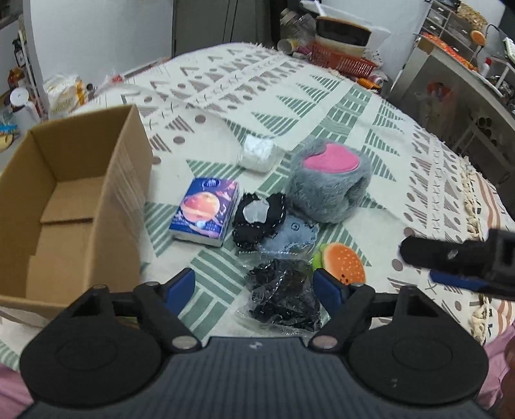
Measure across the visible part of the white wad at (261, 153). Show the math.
Actual span: about 4.6 cm
Endpoints: (254, 172), (268, 137)
Span in pixels = sqrt((268 - 254)^2 + (172 - 137)^2) = 38 px
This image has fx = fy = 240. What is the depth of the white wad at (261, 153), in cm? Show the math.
Distance = focal length * actual span / span in pixels = 240 * 4.6 / 38 = 29.1 cm
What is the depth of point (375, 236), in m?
0.248
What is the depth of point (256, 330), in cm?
17.7
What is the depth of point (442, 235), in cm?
27.7
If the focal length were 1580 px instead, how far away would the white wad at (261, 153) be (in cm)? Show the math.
Distance = focal length * actual span / span in pixels = 1580 * 4.6 / 38 = 191.3 cm
